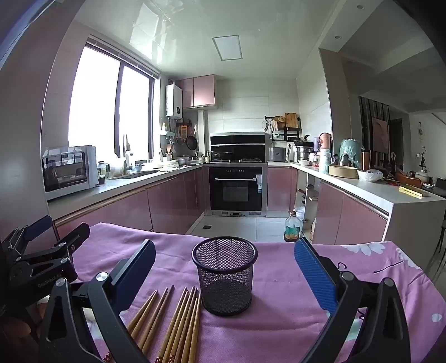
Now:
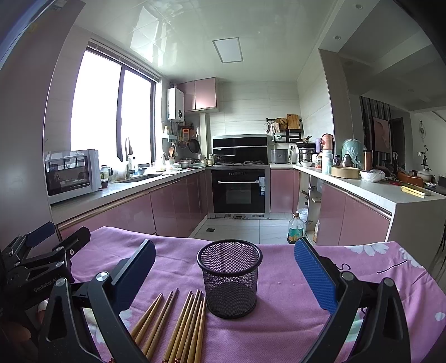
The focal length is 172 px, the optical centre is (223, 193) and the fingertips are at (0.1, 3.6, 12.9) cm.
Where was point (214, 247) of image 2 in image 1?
[209, 243]
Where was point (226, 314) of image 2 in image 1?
[221, 312]
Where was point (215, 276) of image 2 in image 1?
[210, 273]
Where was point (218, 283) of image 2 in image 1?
[213, 280]
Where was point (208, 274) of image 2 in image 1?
[203, 271]
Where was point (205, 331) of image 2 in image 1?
[200, 328]
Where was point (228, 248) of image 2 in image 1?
[224, 245]
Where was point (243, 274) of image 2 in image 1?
[238, 271]
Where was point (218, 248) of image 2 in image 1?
[213, 245]
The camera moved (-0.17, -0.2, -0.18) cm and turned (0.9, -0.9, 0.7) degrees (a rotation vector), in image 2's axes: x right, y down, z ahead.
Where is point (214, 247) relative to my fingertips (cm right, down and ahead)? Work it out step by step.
In image 1: (209, 243)
Lens distortion: small
Corrected for the turn = (209, 243) rotated by (-0.9, 0.9, -0.7) degrees = (212, 246)
Parallax in x = 212 - 214 = -2 px, too small to triangulate
Estimated depth ≈ 24.8 cm
Right of the camera ≈ -1.4 cm
Down from the camera ≈ 8.1 cm
Offset = (right, down, depth) - fingertips = (-1.4, 8.1, 24.8) - (0.1, 3.6, 12.9) = (-1.5, 4.5, 11.9) cm
Between the fingers? no
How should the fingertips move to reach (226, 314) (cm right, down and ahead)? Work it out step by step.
In image 1: (221, 312)
Lens distortion: too large to triangulate
Estimated depth ≈ 20.0 cm
Right of the camera ≈ 0.4 cm
Down from the camera ≈ 17.4 cm
Offset = (right, down, depth) - fingertips = (0.4, 17.4, 20.0) - (0.1, 3.6, 12.9) = (0.3, 13.8, 7.1) cm
Between the fingers? no
